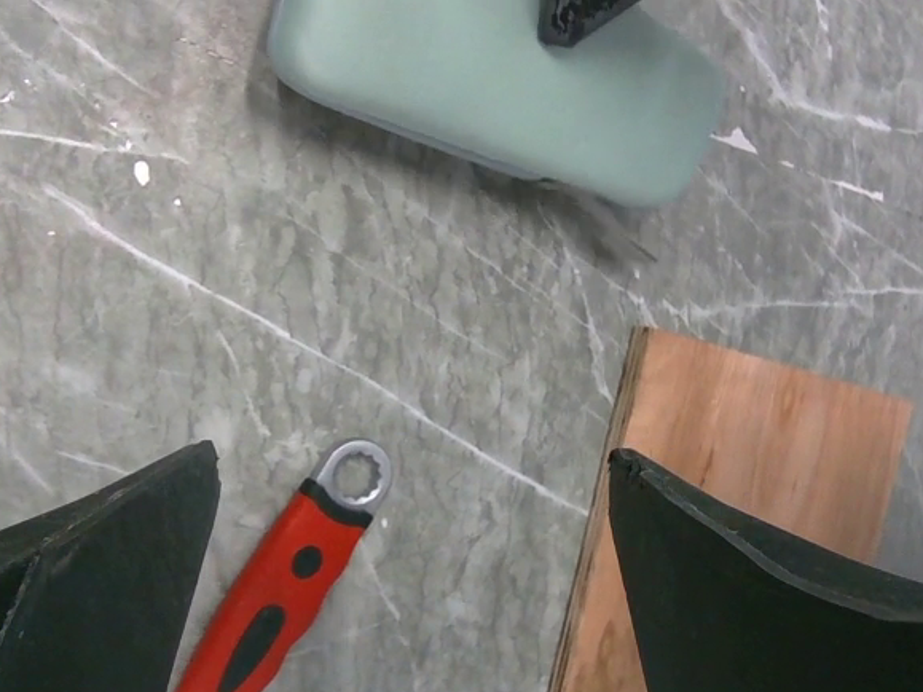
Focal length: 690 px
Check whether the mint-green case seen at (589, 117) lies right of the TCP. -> yes
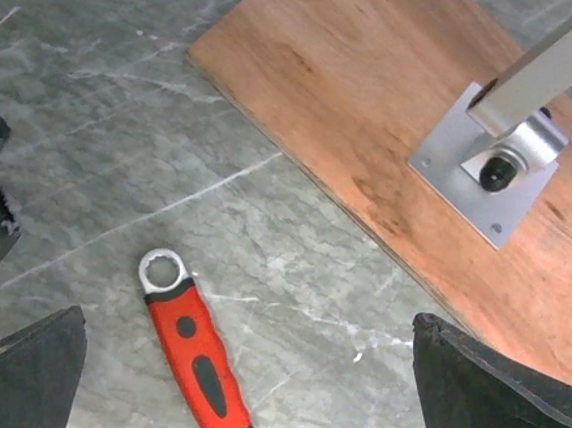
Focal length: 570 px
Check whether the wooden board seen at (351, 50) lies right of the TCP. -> yes
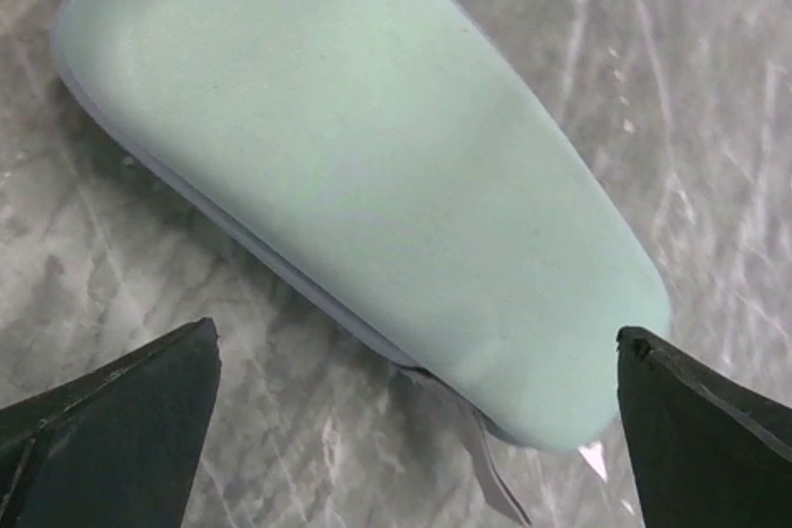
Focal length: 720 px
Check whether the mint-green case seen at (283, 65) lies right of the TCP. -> no
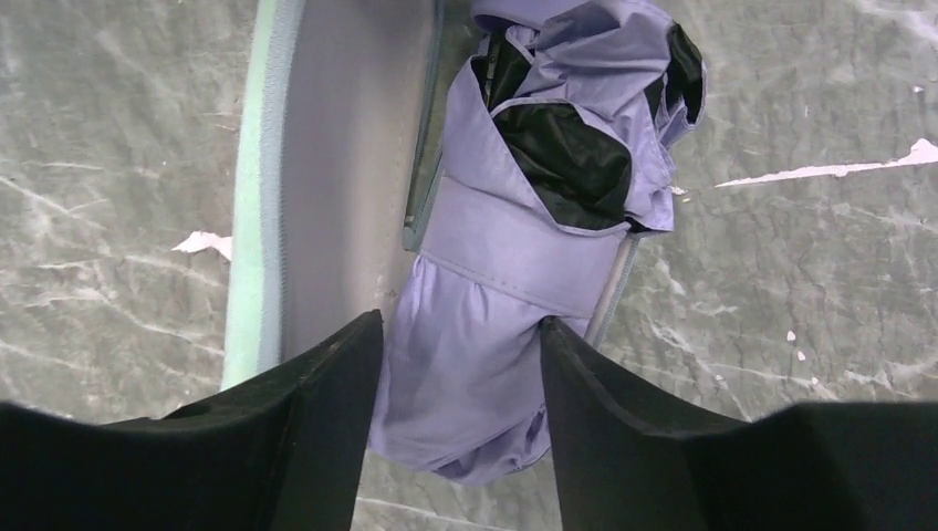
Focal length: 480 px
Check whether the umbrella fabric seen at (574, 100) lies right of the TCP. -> yes
